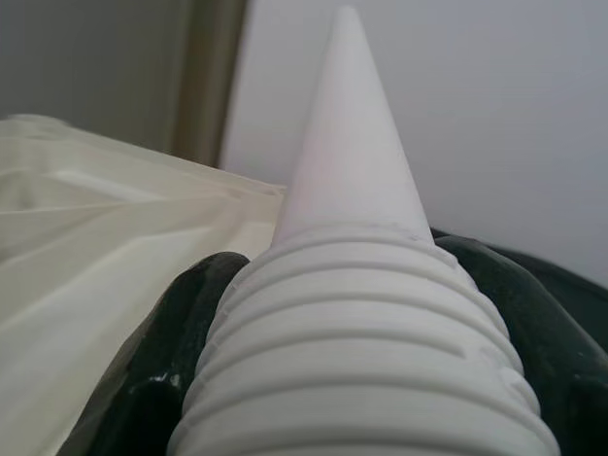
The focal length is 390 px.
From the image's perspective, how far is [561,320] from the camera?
63 mm

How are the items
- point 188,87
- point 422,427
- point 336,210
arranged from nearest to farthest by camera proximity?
point 422,427, point 336,210, point 188,87

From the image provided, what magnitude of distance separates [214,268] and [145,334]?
18 millimetres

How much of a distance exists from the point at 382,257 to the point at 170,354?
36 millimetres

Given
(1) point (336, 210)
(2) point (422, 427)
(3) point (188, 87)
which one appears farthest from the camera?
(3) point (188, 87)

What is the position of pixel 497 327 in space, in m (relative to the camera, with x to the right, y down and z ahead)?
(0.031, 0.016, 0.062)

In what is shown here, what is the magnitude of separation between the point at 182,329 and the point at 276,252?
0.020 meters

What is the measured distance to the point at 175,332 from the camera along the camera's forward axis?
6.4 cm

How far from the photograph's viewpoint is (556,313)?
0.064 meters

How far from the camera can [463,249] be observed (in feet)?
0.256

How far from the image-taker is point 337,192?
0.252 ft

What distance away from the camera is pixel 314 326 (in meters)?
0.058

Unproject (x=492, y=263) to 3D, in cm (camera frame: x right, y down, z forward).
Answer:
(3.5, 0.7, 7.4)

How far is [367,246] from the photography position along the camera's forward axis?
2.46 inches

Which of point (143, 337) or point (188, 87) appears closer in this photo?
point (143, 337)

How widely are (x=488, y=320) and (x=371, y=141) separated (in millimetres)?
45

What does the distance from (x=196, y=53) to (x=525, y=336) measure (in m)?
0.889

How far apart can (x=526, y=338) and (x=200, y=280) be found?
0.056 metres

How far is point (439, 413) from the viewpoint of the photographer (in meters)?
0.050

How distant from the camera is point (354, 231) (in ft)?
0.210

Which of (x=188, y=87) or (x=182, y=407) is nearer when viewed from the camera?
(x=182, y=407)

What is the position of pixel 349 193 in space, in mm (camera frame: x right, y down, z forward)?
(9, -7, 76)
